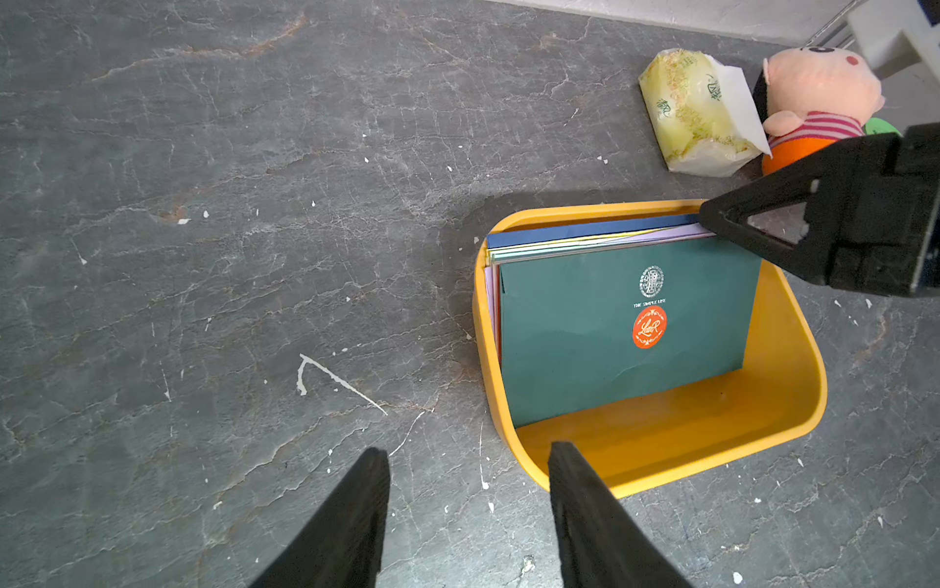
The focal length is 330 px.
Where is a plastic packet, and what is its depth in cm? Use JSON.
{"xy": [696, 92], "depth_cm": 34.6}
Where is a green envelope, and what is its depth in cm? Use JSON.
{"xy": [582, 358], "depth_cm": 21.8}
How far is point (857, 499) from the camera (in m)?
0.275
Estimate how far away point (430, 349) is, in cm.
24.2
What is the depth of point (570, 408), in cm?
22.4
